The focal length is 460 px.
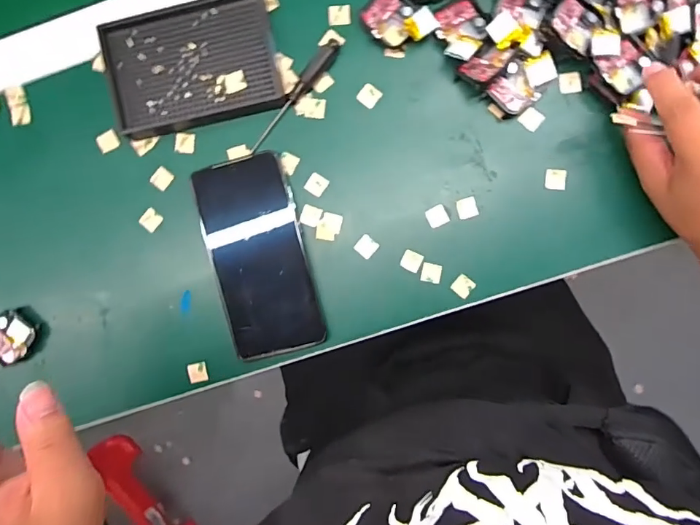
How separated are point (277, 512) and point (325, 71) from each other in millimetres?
360

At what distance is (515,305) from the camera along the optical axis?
1.606 ft

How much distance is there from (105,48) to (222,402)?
909 millimetres

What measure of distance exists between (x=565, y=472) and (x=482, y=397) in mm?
185

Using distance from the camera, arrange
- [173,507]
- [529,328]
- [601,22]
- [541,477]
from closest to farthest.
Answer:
[541,477], [601,22], [529,328], [173,507]

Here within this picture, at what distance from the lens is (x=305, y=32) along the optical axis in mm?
385

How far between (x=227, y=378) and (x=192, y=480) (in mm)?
894

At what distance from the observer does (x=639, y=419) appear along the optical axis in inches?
17.38

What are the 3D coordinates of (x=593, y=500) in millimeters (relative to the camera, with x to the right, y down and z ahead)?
(147, 143, 278)

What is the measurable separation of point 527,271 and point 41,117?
0.44 metres

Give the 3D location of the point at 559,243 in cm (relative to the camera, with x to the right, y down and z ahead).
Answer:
(17.3, -1.5, 38.1)

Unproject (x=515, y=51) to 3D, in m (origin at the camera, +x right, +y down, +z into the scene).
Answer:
(0.127, -0.163, 0.356)

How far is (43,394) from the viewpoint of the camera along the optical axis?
23.7 centimetres

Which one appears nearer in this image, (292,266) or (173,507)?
(292,266)

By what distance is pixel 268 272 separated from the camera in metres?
0.38

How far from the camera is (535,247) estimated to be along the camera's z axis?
38.3 centimetres

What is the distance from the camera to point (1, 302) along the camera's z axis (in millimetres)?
408

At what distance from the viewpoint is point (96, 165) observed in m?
0.40

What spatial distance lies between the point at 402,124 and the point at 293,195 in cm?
10.7

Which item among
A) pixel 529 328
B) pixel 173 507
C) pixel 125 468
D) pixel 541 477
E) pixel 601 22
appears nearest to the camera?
pixel 541 477

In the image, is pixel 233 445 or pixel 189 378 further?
pixel 233 445

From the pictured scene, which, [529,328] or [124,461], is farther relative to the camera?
[124,461]

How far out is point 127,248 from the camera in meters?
0.40
